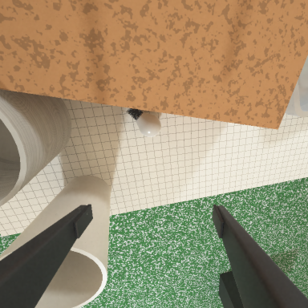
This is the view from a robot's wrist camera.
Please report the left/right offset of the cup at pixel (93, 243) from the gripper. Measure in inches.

1.8 inches left

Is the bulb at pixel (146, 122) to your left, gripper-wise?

Yes

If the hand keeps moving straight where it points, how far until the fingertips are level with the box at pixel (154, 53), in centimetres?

2.7 centimetres

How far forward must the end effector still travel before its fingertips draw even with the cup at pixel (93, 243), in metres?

0.014 metres

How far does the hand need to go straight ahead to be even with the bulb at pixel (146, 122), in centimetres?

8.3 centimetres

